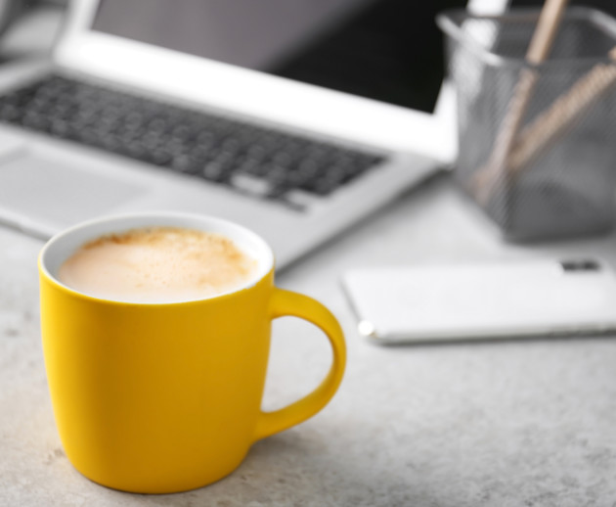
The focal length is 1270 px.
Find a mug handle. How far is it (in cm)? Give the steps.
Pixel: (331, 379)
Opposite edges: (294, 424), (314, 300)
Size in pixels = √((314 - 294)² + (424 - 300)²) = 126 px
Actual size ≈ 4.7 cm
Depth = focal length × actual size / size in pixels = 1270 × 4.7 / 126 = 47.4 cm
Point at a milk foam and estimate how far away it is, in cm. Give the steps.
Pixel: (157, 266)
Opposite edges: (60, 268), (257, 262)
Size in pixels = √((257 - 60)² + (268 - 262)²) = 197 px
Actual size ≈ 7.4 cm
Depth = focal length × actual size / size in pixels = 1270 × 7.4 / 197 = 47.7 cm
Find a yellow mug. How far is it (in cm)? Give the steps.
Pixel: (167, 369)
Opposite edges: (47, 375), (343, 357)
Size in pixels = √((343 - 47)² + (375 - 357)²) = 297 px
Actual size ≈ 10.7 cm
Depth = focal length × actual size / size in pixels = 1270 × 10.7 / 297 = 45.8 cm
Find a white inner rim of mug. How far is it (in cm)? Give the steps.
Pixel: (153, 220)
Opposite edges: (43, 248), (266, 244)
Size in pixels = √((266 - 43)² + (248 - 244)²) = 223 px
Actual size ≈ 8.6 cm
Depth = focal length × actual size / size in pixels = 1270 × 8.6 / 223 = 49.0 cm
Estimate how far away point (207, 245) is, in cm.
49.5
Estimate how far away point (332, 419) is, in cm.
53.0
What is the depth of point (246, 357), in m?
0.464
